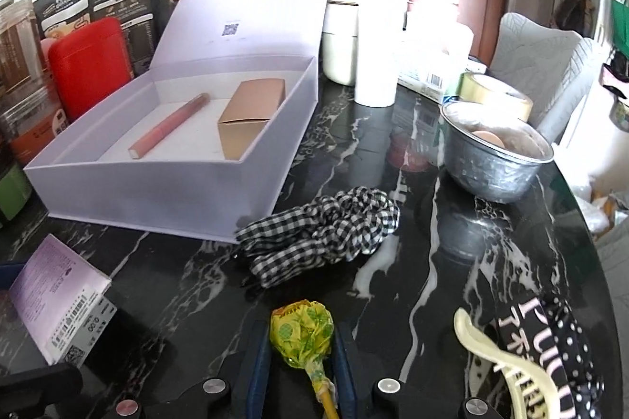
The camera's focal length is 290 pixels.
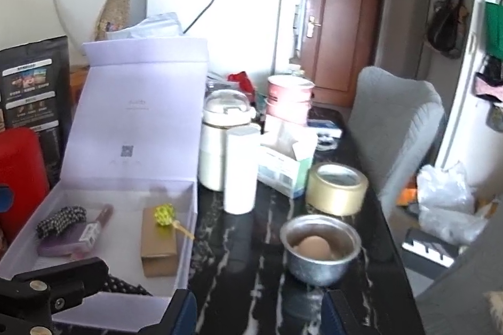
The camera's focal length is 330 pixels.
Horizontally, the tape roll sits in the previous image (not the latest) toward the right.
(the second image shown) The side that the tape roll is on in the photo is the right.
